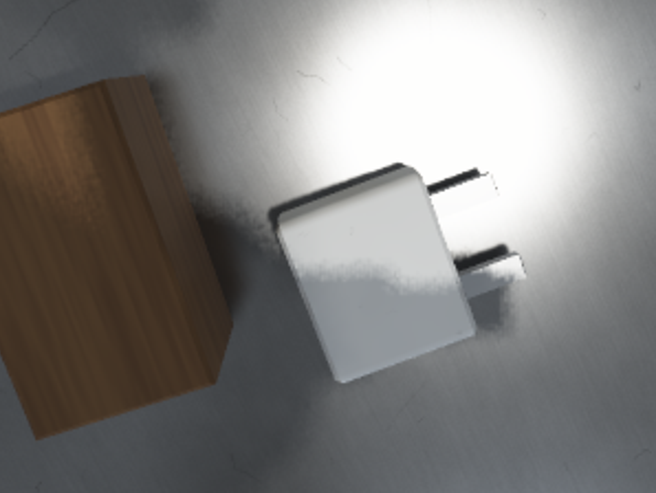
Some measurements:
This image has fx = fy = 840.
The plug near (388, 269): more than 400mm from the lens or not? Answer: no
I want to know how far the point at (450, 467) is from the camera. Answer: 235mm
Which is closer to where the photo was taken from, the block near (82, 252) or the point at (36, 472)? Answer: the block near (82, 252)
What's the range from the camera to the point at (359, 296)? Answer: 205mm
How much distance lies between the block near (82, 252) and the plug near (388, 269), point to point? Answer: 72mm
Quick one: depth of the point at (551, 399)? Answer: 231mm
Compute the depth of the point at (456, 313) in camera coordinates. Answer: 207mm
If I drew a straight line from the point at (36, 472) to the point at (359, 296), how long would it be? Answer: 104mm
